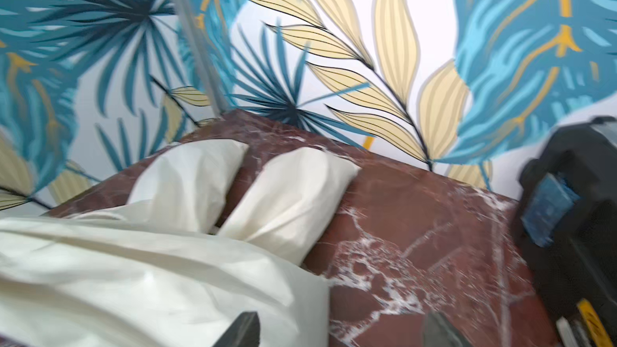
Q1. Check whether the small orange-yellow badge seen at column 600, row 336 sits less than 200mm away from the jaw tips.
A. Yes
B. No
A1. B.

